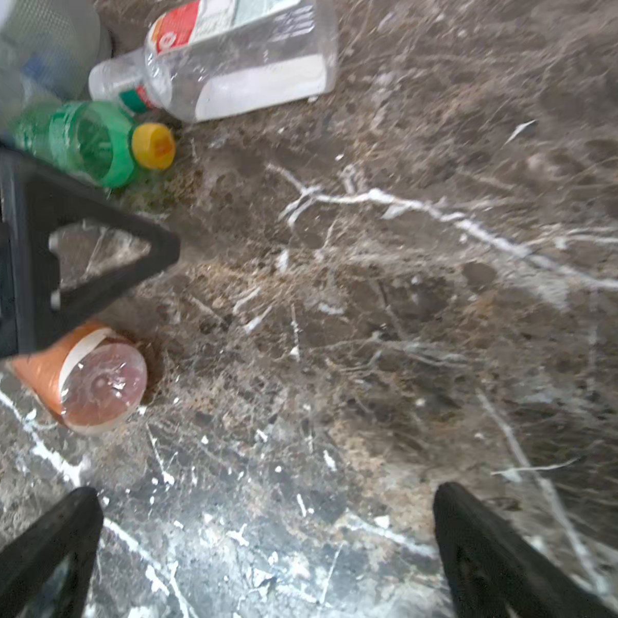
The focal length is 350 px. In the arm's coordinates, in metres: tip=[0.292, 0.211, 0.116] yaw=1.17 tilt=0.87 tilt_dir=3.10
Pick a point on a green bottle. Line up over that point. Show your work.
Green bottle: pixel (83, 136)
Where the gripper would land: (341, 472)
Error right in the picture ≈ -0.170 m
Error up in the picture ≈ 0.219 m
Picture right, in the arm's axes = (cos(yaw), sin(yaw)) = (cos(1.17), sin(1.17)) = (0.390, 0.921)
Picture up, in the arm's axes = (-sin(yaw), cos(yaw)) = (-0.921, 0.390)
Move = error right × picture right + error up × picture up = -0.170 × (0.390, 0.921) + 0.219 × (-0.921, 0.390) = (-0.268, -0.071) m
New position = tip + move = (0.292, 0.211) + (-0.268, -0.071) = (0.024, 0.140) m
Length of the move = √((-0.268)² + (-0.071)²) = 0.277 m
Lined up already (within 0.02 m)? 0.277 ≥ 0.02, so no
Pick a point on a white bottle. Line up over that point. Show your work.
White bottle: pixel (227, 56)
Where the gripper would land: (341, 472)
Error right in the picture ≈ -0.047 m
Error up in the picture ≈ 0.237 m
Picture right, in the arm's axes = (cos(yaw), sin(yaw)) = (cos(1.17), sin(1.17)) = (0.390, 0.921)
Picture up, in the arm's axes = (-sin(yaw), cos(yaw)) = (-0.921, 0.390)
Move = error right × picture right + error up × picture up = -0.047 × (0.390, 0.921) + 0.237 × (-0.921, 0.390) = (-0.237, 0.049) m
New position = tip + move = (0.292, 0.211) + (-0.237, 0.049) = (0.055, 0.260) m
Length of the move = √((-0.237)² + 0.049²) = 0.242 m
Lined up already (within 0.02 m)? 0.242 ≥ 0.02, so no
